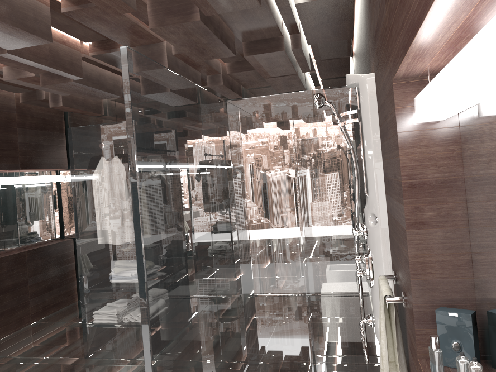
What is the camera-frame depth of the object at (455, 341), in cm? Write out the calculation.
Edge pixels: (449, 307), (455, 367)
True size parallel to the image plane ≈ 18.8 cm
Size in pixels = √((455 - 449)² + (367 - 307)²) = 60 px
Focal length ≈ 500 px
Depth = focal length · true size / size in pixels = 500 · 18.8 / 60 = 156.7 cm
